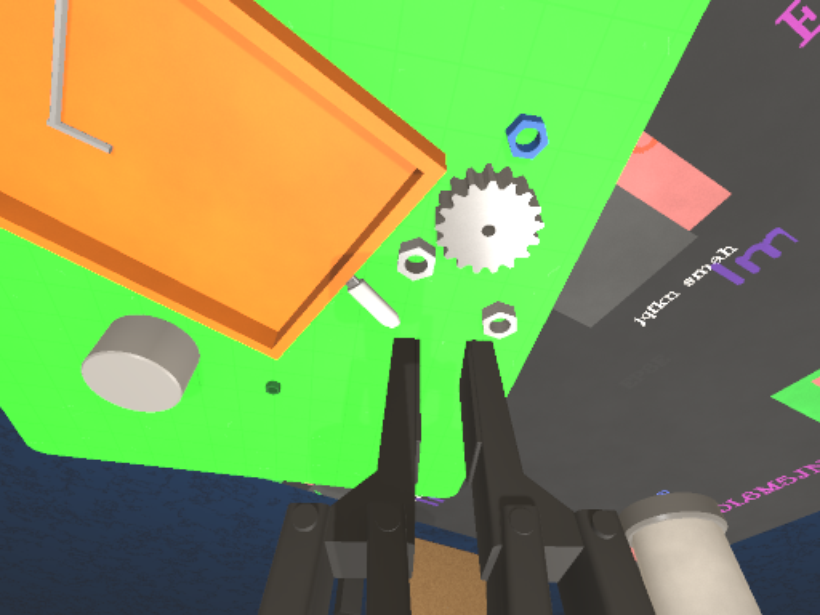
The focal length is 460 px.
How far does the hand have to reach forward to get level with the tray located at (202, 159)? 0.122 m.
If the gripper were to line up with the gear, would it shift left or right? Right.
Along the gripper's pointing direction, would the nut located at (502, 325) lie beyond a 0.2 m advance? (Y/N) N.
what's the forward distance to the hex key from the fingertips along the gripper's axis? 0.120 m.
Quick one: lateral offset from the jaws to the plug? 0.031 m to the left.
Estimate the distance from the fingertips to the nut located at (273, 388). 0.236 m.
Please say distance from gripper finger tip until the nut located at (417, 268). 0.131 m.
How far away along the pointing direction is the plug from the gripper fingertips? 0.115 m.
